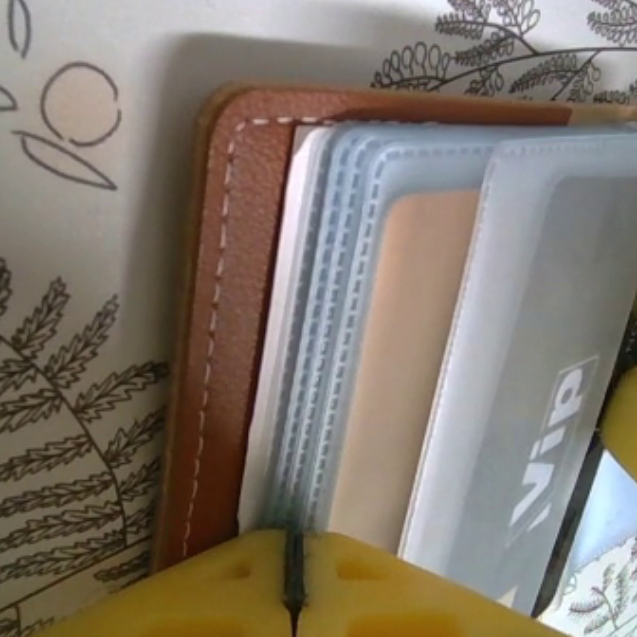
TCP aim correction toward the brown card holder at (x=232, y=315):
left 0.3 inches, up 1.5 inches
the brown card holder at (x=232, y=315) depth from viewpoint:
3.0 inches
